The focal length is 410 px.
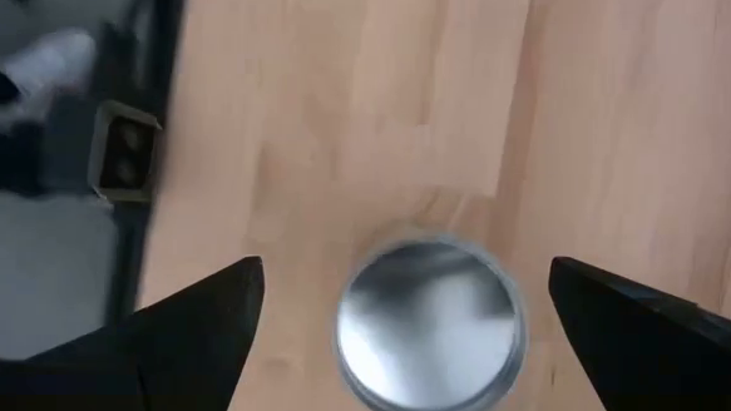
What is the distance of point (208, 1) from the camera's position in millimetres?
230

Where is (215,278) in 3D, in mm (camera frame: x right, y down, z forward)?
(-33, 16, 90)

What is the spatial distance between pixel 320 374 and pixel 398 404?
0.11m

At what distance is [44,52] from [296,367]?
0.756 feet

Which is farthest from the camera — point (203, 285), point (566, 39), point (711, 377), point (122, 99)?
point (566, 39)

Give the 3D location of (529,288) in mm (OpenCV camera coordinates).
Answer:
(95, 48, 231)

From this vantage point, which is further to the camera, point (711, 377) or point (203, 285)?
point (203, 285)

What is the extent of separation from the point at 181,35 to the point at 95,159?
3.71 inches

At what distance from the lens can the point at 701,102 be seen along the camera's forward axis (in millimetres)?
226

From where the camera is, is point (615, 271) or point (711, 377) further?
point (615, 271)

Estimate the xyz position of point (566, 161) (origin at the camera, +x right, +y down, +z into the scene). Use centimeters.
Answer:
(11.5, -2.5, 22.8)

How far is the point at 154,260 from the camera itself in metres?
0.23

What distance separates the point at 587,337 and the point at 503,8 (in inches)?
7.83

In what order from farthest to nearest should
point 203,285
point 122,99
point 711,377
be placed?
point 122,99
point 203,285
point 711,377

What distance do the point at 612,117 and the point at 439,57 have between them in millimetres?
105

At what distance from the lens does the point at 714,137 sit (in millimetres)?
226

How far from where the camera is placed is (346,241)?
232 millimetres

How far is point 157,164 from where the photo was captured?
0.752 ft

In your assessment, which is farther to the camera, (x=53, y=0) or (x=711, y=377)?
(x=53, y=0)

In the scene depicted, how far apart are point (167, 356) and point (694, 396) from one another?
85 millimetres

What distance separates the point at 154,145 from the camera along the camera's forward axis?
0.22 meters

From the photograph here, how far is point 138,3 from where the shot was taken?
226 mm

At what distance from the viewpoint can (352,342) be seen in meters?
0.14
